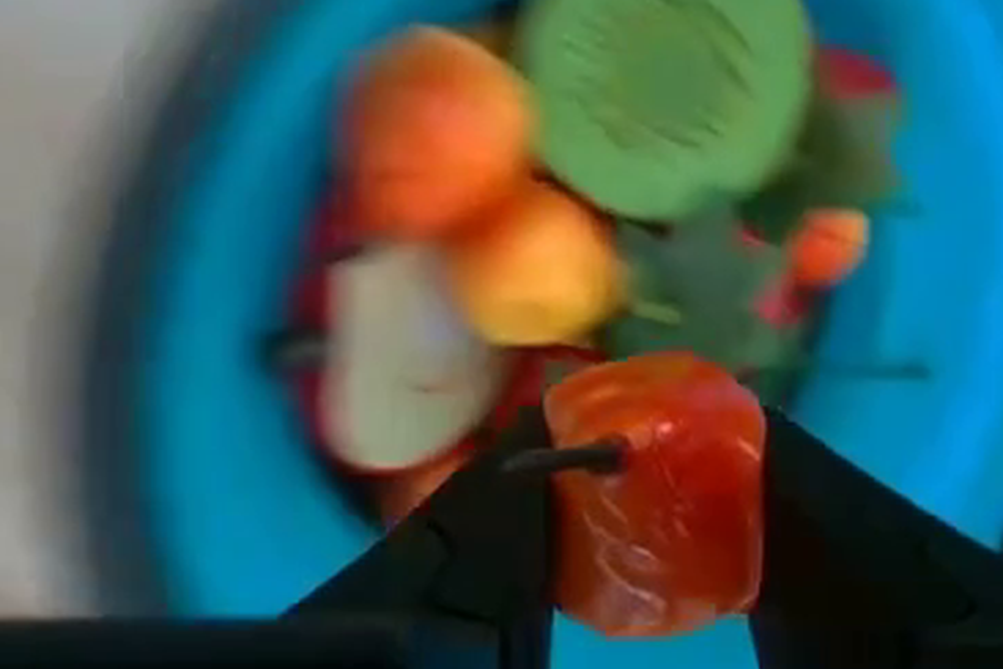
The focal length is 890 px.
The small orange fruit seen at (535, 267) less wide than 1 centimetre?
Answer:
No.
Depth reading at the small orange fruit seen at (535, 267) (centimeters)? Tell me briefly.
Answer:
Around 14.8 centimetres.
